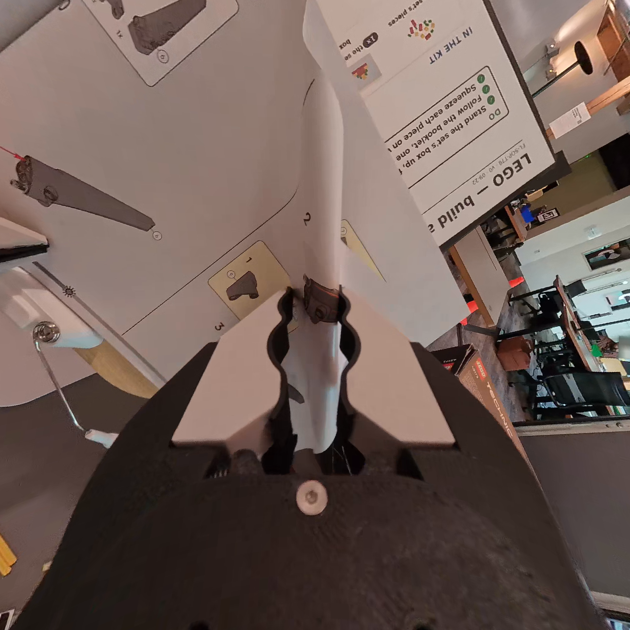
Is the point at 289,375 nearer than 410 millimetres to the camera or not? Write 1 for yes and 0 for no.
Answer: 1
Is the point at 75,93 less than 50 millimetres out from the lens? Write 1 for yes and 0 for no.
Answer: 0
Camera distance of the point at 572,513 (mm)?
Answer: 424 millimetres.
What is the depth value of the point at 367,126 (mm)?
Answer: 137 millimetres.
